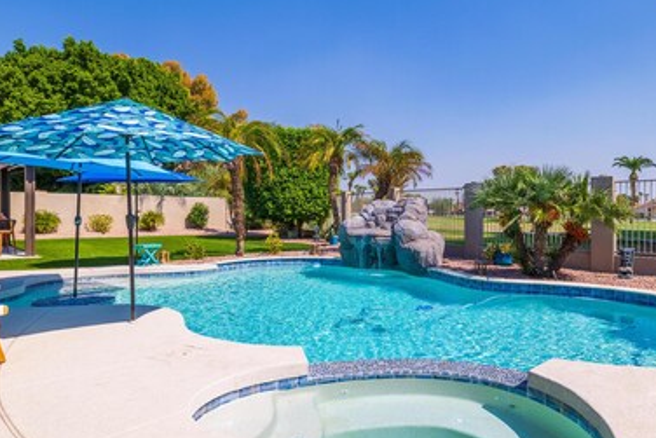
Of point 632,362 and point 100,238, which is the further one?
point 100,238

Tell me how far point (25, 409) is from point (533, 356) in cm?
539

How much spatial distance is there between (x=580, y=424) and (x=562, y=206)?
24.5 feet

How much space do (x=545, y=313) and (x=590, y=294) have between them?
5.61ft

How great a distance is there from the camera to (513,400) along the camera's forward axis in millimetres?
4102

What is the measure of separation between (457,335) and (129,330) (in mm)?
4592

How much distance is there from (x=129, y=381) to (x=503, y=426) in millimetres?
3305

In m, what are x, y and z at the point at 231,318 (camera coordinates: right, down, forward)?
(-1.64, 1.79, 8.54)

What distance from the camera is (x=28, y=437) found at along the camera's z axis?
3316mm

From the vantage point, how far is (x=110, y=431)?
10.9 ft

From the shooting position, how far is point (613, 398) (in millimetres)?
3299

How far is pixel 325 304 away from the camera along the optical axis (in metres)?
9.48

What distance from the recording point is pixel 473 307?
8.92m

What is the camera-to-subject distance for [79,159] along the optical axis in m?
8.40

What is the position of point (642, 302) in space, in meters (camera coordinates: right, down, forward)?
(6.24, 1.67, 8.05)

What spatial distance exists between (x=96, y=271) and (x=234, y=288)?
369cm

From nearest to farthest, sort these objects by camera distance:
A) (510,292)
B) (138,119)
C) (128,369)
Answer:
1. (128,369)
2. (138,119)
3. (510,292)

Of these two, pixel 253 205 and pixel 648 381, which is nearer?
pixel 648 381

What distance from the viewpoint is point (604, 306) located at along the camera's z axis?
8.46 metres

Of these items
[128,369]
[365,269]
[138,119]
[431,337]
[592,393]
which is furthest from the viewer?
[365,269]

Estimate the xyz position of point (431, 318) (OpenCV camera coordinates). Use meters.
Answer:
(1.96, 1.84, 8.16)

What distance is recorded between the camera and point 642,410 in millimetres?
3066

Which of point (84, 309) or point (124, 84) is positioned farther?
point (124, 84)
